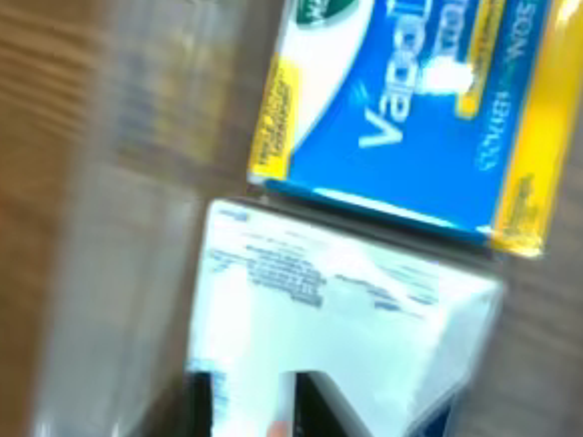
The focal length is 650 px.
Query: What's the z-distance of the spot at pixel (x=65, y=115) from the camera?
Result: 0.243m
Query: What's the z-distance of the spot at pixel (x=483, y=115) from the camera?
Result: 0.167m
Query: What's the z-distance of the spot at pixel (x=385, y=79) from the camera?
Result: 0.172m
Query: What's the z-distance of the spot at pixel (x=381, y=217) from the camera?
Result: 0.181m
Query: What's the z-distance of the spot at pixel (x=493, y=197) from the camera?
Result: 0.171m
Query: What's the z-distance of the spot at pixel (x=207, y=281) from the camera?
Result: 0.190m
